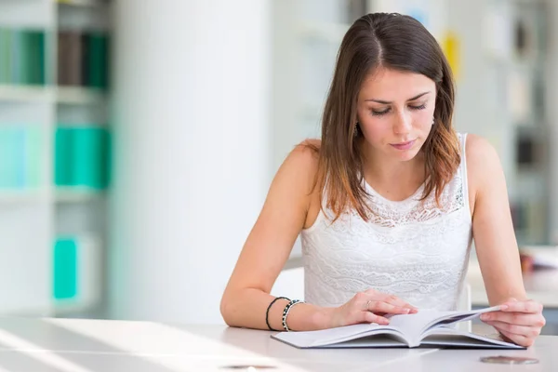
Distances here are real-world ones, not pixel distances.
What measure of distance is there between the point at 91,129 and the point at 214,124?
0.57 meters

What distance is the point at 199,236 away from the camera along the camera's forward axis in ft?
13.3

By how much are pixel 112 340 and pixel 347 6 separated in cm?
413

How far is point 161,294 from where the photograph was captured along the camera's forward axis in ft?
13.4

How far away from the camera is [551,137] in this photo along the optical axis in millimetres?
7895

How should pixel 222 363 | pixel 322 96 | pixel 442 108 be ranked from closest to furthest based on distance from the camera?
pixel 222 363
pixel 442 108
pixel 322 96

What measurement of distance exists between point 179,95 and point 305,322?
2436 millimetres

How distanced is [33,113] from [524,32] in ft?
16.3

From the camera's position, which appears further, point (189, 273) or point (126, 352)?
point (189, 273)

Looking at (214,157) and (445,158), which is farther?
(214,157)

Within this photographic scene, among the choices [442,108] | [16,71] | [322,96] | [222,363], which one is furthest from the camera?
[322,96]

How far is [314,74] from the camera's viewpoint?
206 inches

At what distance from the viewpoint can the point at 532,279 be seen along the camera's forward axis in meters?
2.79

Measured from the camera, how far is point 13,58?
3.82 m

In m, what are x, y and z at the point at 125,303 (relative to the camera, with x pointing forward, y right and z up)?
(4.18, -0.69, -0.52)

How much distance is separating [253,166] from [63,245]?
35.6 inches

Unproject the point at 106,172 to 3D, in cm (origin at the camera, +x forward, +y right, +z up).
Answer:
(426, -78, 6)

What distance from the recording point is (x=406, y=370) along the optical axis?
138cm

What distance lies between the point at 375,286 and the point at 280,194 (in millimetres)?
300

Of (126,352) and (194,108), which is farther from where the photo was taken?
(194,108)

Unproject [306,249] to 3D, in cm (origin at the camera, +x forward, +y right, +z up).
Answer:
(219, 6, -15)

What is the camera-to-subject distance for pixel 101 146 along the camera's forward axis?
4.22 m

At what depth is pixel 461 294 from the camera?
85.0 inches
